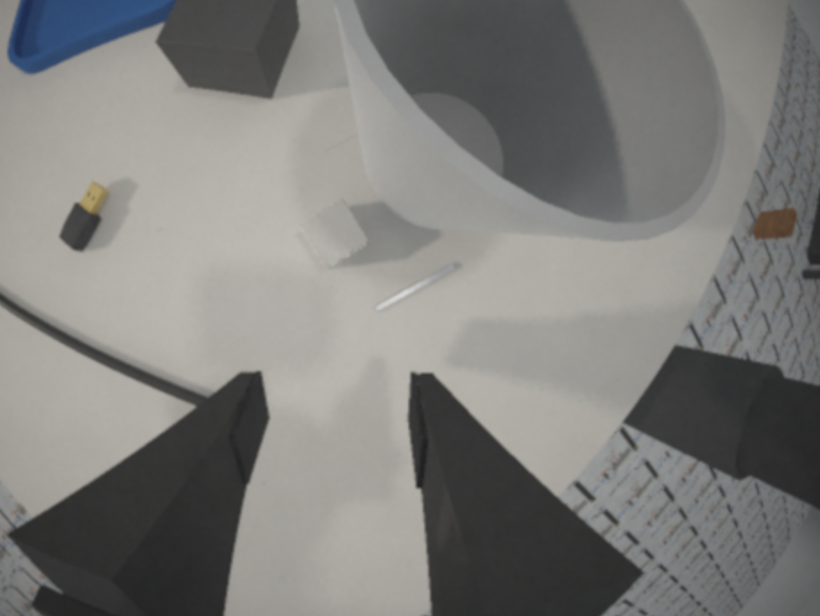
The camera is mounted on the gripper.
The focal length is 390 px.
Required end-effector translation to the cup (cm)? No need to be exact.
7 to the right / 9 up / 5 forward
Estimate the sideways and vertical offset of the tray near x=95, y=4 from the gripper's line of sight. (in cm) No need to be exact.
14 to the left / 17 up
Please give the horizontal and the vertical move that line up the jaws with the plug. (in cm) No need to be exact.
11 to the left / 5 up
